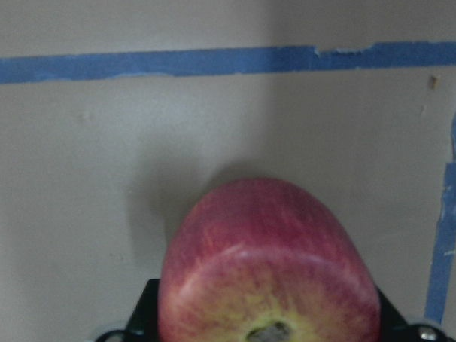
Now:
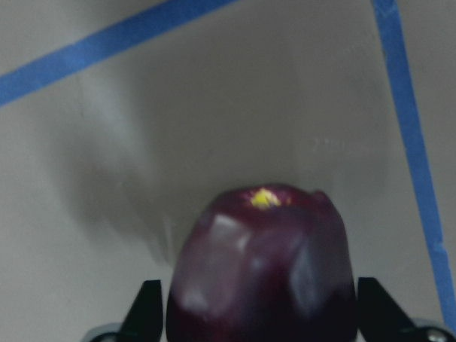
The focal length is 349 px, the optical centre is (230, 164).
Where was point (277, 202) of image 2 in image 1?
out of view
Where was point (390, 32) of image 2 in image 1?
out of view
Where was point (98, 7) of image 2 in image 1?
out of view
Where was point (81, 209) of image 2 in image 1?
out of view
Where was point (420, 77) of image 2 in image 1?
out of view
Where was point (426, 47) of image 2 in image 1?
out of view
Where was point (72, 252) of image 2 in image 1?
out of view
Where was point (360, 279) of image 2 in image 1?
on the gripper
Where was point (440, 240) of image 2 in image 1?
out of view
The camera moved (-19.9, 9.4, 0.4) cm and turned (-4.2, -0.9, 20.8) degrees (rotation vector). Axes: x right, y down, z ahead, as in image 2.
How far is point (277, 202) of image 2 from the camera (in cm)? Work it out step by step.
In image 1: out of view, so can't triangulate
Estimated depth ≈ 15.2 cm
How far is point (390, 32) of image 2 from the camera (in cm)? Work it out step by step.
In image 1: out of view, so can't triangulate
Estimated depth ≈ 14.7 cm
